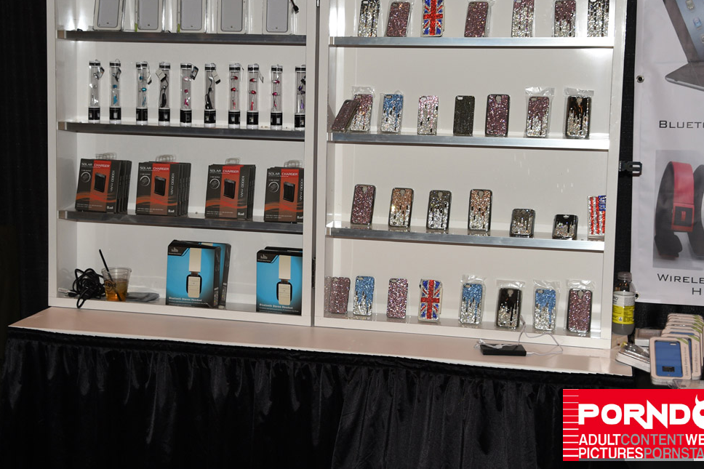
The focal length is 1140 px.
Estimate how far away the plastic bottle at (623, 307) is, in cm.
355.9
